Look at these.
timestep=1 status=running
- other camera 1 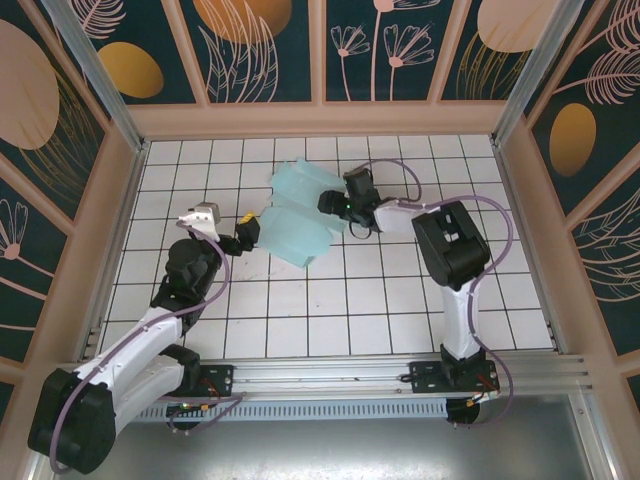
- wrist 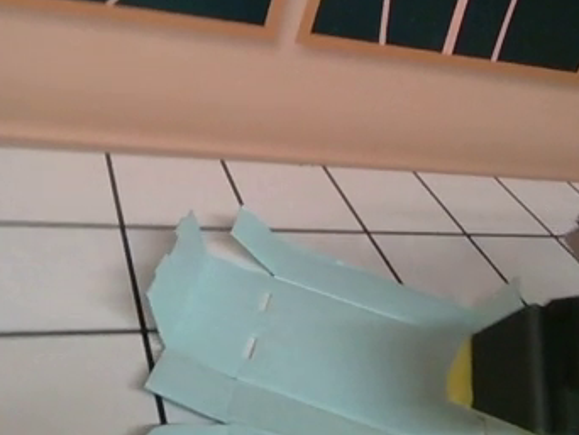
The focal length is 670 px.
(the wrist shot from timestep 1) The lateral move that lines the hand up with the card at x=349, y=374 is 61 mm to the right.
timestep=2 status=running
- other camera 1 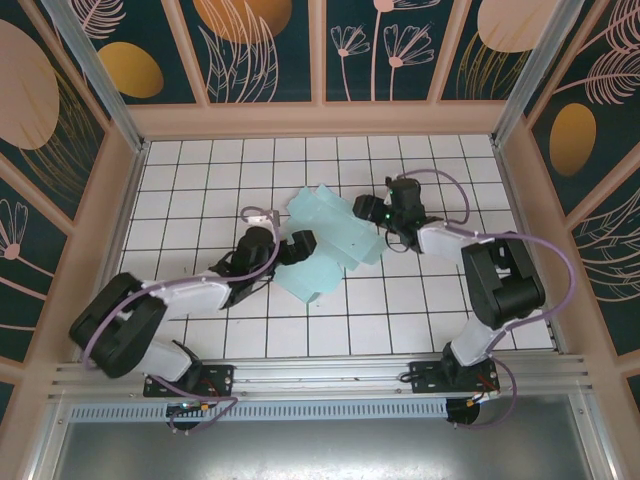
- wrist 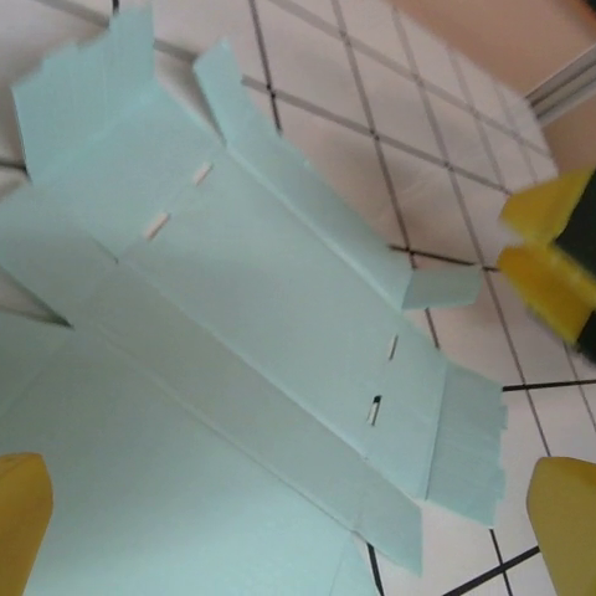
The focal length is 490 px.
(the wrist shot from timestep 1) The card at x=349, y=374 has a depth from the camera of 406 mm.
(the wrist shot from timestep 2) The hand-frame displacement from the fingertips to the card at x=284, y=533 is 1 mm to the left, 102 mm down and 68 mm forward.
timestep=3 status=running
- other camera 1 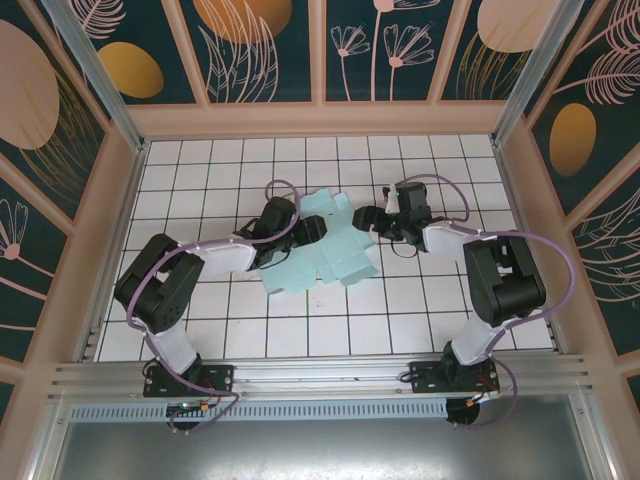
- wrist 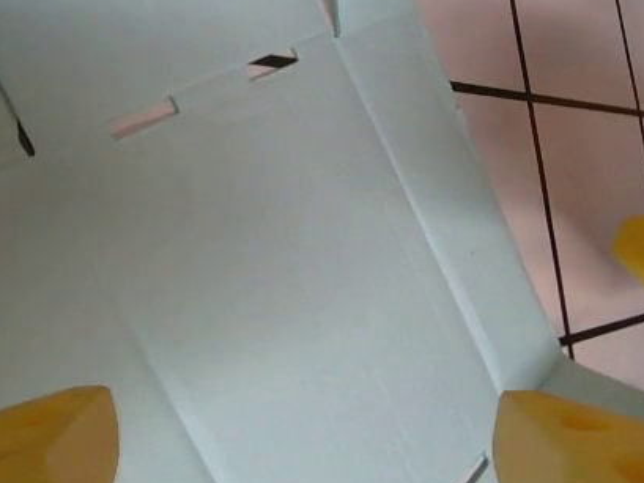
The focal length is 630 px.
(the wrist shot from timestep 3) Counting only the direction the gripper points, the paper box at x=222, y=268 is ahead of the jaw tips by 66 mm.
